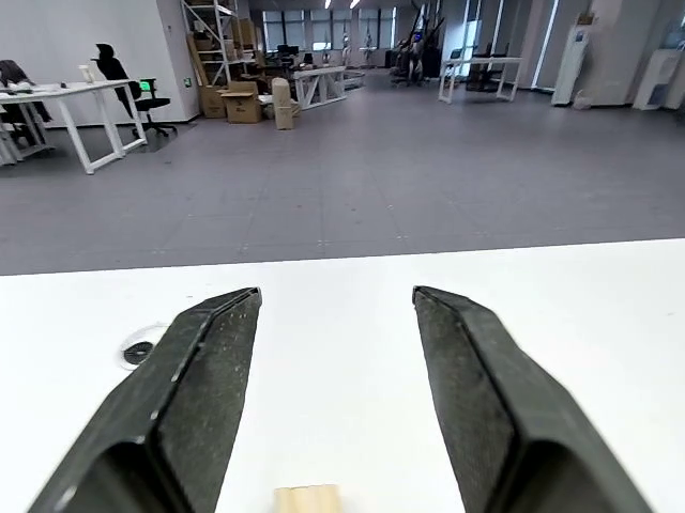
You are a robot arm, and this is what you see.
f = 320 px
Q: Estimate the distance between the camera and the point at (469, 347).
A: The camera is 6.3 cm from the point at (469, 347).
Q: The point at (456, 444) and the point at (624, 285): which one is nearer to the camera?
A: The point at (456, 444) is closer.
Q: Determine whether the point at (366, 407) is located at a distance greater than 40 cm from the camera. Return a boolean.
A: False
